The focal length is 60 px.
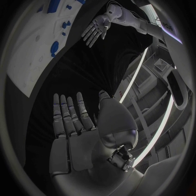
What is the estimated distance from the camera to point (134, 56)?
3.309ft

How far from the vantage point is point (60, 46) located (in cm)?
28.6

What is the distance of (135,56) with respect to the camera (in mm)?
1020
